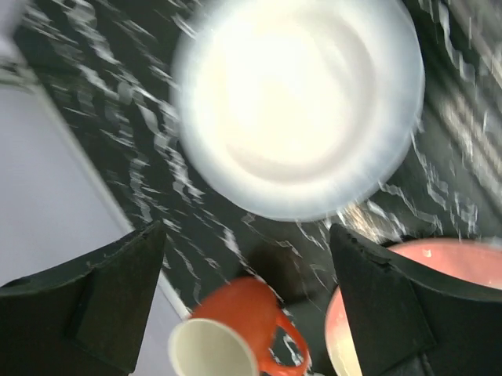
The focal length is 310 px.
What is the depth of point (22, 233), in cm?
36.6
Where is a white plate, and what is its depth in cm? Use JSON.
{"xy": [299, 148], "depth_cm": 28.3}
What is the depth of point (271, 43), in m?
0.272
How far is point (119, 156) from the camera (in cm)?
38.1
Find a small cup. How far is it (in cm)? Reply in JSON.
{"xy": [222, 327], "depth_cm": 24.7}
